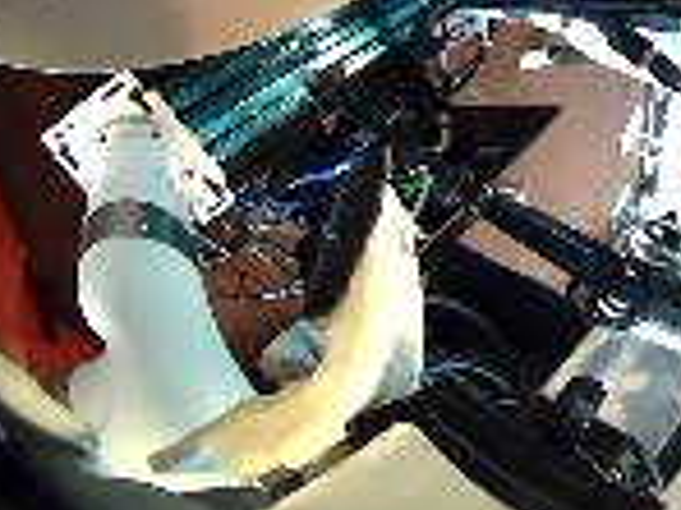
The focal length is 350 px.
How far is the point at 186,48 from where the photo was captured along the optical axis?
255 mm

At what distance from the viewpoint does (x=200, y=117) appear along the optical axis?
1.212ft

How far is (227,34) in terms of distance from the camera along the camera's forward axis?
25.7 cm

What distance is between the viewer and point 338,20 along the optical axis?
0.344 meters

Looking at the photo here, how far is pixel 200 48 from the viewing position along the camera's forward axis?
0.848 feet

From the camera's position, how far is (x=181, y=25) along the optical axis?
24.0 centimetres

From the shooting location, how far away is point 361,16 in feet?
1.147

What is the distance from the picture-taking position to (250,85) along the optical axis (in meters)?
0.364
